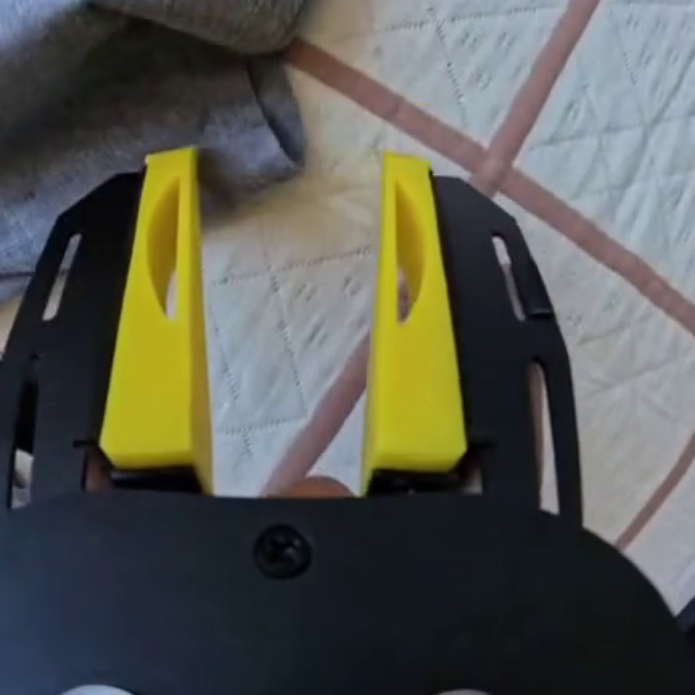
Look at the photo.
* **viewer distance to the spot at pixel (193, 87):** 14.9 cm.
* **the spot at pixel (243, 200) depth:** 16.2 cm.
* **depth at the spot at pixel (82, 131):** 14.7 cm.
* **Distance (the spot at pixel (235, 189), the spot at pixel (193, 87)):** 4.6 cm.
